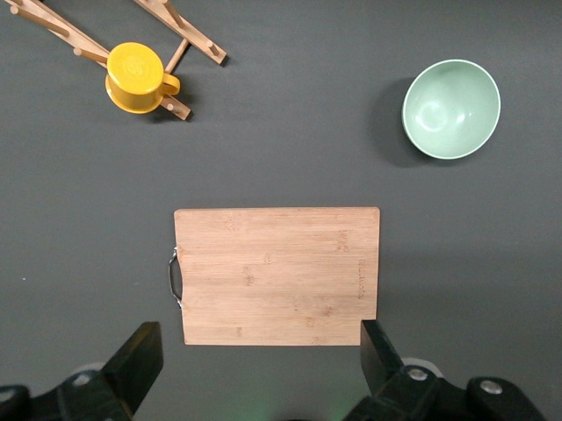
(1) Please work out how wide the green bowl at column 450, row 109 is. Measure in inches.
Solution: Something like 5.2 in.
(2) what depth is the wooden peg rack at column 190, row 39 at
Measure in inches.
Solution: That's 19.3 in.
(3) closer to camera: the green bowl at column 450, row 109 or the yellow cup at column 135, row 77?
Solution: The yellow cup is closer.
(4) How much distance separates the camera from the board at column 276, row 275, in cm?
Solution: Depth: 56.6 cm.
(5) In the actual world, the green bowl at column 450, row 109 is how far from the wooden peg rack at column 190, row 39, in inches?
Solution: They're about 15.7 in apart.
